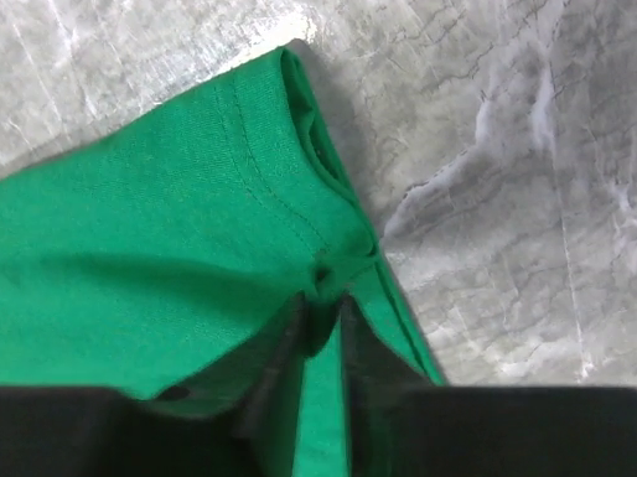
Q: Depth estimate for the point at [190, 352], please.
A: 19.9 cm from the camera.
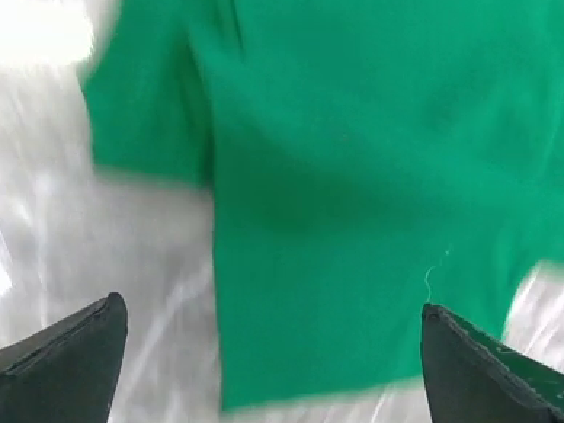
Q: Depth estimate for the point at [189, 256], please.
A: 26.0 cm from the camera.
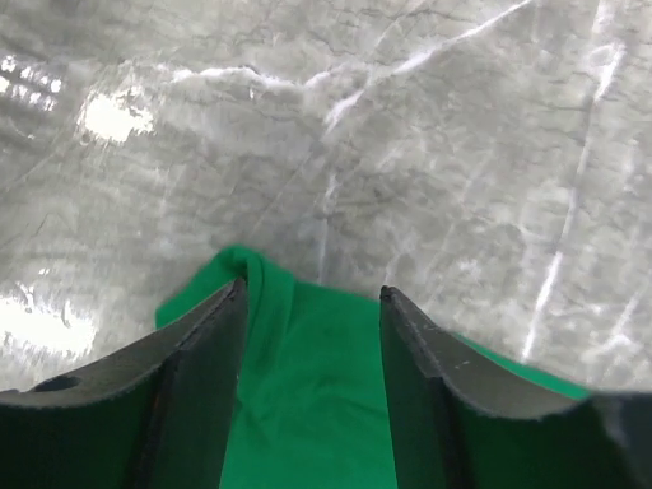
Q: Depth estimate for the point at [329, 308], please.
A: 20.7 cm from the camera.
